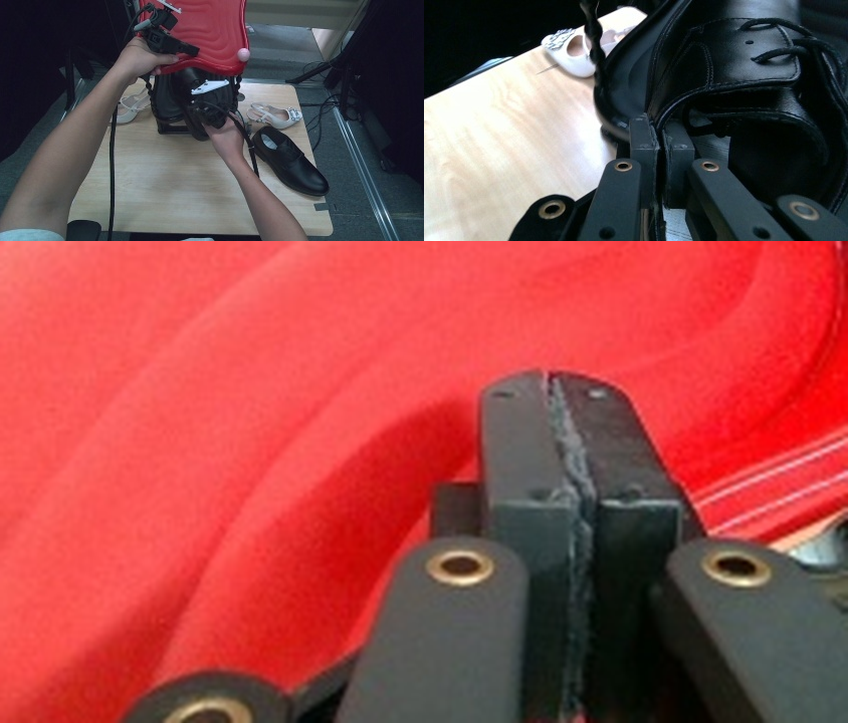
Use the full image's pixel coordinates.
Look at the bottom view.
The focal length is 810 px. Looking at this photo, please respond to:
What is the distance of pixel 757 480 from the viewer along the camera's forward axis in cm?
11.0

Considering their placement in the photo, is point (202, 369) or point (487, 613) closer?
point (487, 613)

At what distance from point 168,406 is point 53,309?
2.0 cm

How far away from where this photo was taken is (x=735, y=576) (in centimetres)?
7.2

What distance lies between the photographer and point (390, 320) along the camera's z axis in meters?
0.128

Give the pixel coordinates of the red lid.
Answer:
[239,357]

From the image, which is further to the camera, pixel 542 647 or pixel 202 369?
pixel 202 369

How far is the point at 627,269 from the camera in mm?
144

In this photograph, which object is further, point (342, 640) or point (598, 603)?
point (342, 640)

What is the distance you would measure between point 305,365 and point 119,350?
0.026 metres

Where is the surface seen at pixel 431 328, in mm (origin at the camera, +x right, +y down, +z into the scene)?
(1, -25, 130)

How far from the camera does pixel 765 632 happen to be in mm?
64

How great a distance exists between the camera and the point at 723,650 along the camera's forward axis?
0.063 m

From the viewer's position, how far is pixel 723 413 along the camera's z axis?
139 mm

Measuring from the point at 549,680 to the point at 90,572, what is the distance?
62 millimetres

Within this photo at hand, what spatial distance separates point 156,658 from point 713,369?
0.103 m

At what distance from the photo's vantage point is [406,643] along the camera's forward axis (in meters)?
0.065

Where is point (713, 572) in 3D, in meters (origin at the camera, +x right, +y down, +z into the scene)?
(0.026, 0.008, 0.072)
